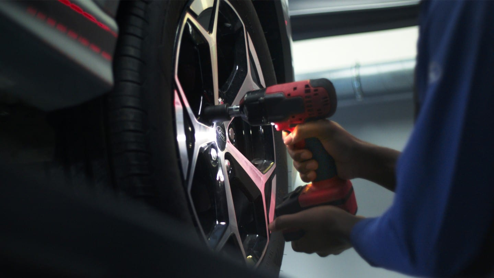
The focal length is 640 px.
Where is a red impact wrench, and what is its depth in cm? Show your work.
Pixel: (287, 118)
Endpoints: (269, 87), (352, 213)
Apparent size = sqrt((352 - 269)^2 + (213 - 87)^2) = 151 px
Real size ≈ 24.0 cm
Depth = focal length * real size / apparent size = 640 * 24.0 / 151 = 101.7 cm
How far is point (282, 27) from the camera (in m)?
1.402
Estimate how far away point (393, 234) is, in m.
0.781
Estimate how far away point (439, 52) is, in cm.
70.0
